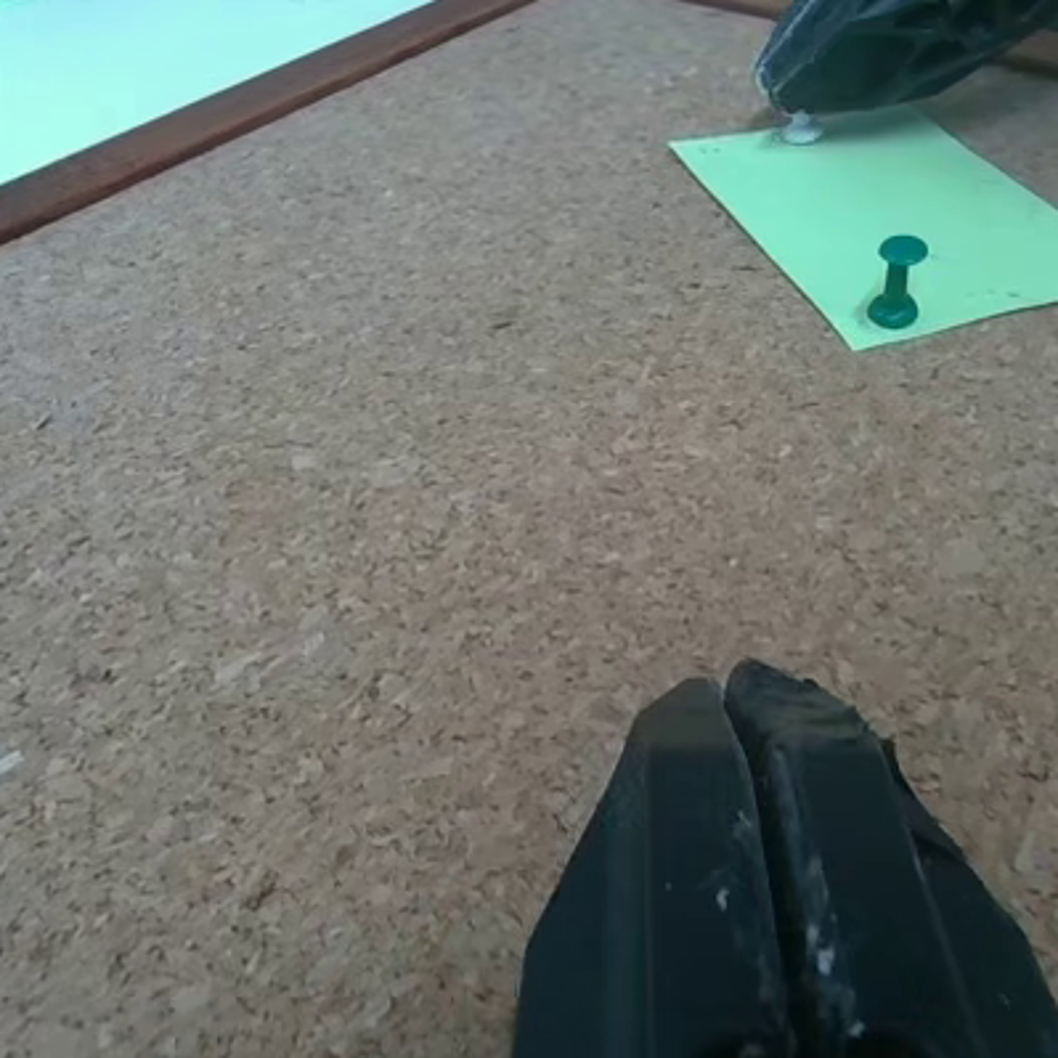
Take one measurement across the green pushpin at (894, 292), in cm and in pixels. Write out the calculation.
Physical span ≈ 1.3 cm
Opposite edges: (889, 328), (904, 236)
Span in pixels = sqrt((904 - 889)^2 + (328 - 236)^2) = 93 px
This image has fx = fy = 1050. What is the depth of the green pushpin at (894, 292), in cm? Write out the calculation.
Distance from the camera = focal length * physical span / span in pixels = 1050 * 1.3 / 93 = 14.7 cm
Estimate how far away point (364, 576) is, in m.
0.13
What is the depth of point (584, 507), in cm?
13.4
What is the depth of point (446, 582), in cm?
12.6
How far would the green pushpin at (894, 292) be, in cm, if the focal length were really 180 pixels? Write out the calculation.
Distance from the camera = focal length * physical span / span in pixels = 180 * 1.3 / 93 = 2.5 cm
